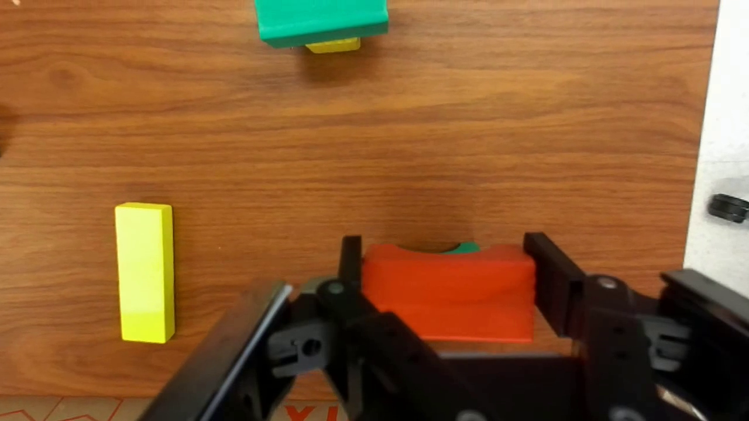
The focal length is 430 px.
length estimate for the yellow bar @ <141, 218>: 9 centimetres.
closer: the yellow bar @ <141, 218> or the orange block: The orange block.
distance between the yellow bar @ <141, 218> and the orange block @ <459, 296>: 21 centimetres.
